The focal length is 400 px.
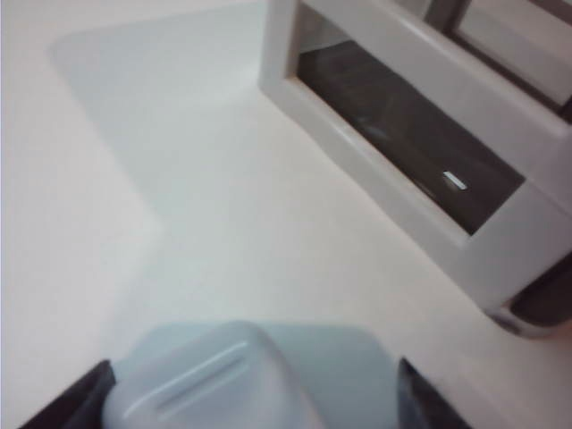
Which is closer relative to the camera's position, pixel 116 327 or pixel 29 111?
pixel 116 327

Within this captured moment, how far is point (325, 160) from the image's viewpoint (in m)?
0.159

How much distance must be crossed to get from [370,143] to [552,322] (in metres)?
0.083

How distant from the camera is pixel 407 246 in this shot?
0.142m

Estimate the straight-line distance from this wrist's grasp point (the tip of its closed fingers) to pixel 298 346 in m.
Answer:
0.022

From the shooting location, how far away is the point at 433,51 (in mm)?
108

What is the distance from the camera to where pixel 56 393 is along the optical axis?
3.79 inches

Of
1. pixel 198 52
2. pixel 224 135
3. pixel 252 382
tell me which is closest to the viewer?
pixel 252 382

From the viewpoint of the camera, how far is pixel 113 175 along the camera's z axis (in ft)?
0.443

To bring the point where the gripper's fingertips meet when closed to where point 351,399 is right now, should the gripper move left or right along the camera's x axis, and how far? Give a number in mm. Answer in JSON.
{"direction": "right", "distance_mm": 25}

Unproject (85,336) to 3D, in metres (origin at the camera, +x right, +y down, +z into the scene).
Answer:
(-0.054, 0.031, 0.105)

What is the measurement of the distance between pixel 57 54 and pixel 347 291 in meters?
0.147

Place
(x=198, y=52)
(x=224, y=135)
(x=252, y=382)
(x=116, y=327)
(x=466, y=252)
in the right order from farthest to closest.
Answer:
(x=198, y=52), (x=224, y=135), (x=466, y=252), (x=116, y=327), (x=252, y=382)

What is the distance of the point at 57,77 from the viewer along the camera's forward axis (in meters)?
0.156

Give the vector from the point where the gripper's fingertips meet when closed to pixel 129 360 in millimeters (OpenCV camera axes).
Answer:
(-33, -1, 9)

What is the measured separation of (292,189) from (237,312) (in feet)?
0.167

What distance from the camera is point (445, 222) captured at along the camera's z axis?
134 millimetres

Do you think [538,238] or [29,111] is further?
[29,111]

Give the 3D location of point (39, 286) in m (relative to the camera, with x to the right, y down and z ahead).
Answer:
(-0.068, 0.019, 0.110)

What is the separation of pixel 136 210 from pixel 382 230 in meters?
0.083

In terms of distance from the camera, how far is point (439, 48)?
107 mm

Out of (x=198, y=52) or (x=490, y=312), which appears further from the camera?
(x=198, y=52)

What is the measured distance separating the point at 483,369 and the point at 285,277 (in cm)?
6.4

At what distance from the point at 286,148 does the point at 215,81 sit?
0.046 meters

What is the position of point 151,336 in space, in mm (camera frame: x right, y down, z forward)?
(-38, 32, 108)

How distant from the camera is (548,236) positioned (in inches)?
4.16
